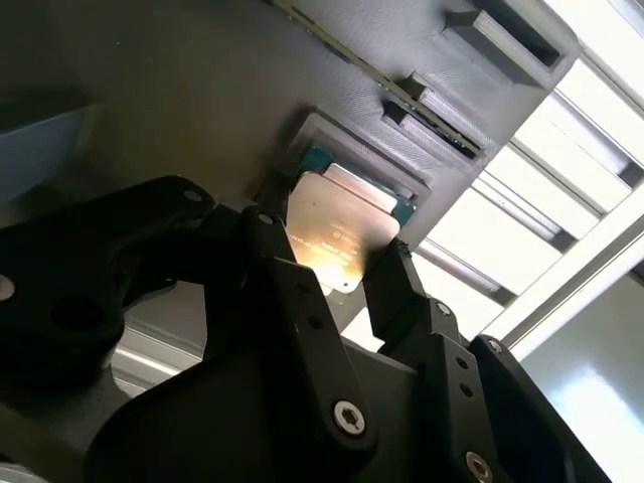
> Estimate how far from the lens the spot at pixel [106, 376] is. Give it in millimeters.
64 millimeters
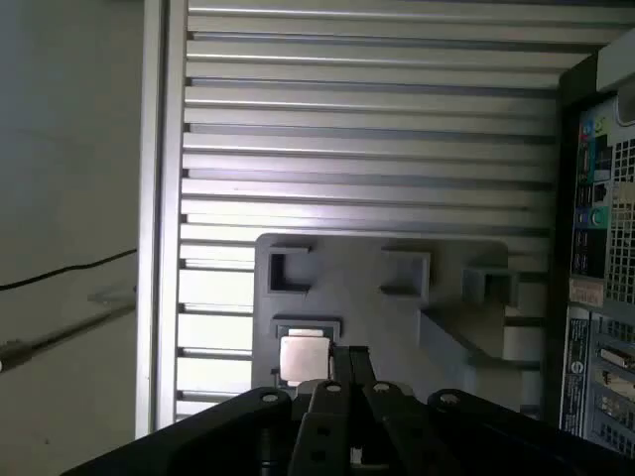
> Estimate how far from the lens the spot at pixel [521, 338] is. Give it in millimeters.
343 millimeters
